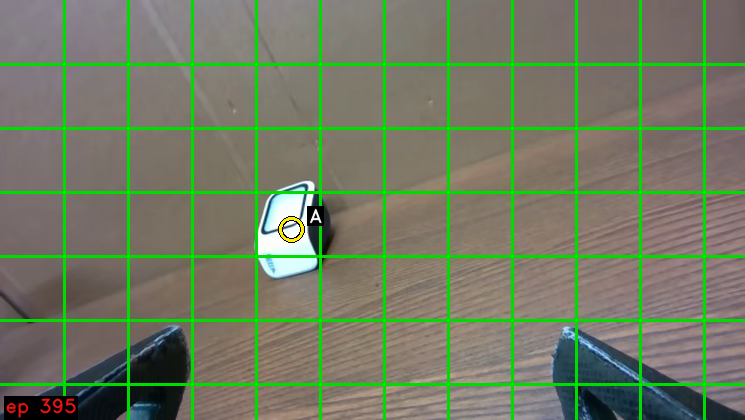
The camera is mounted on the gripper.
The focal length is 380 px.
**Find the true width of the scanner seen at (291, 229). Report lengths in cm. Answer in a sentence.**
In reality, the scanner seen at (291, 229) is 11.5 centimeters wide.

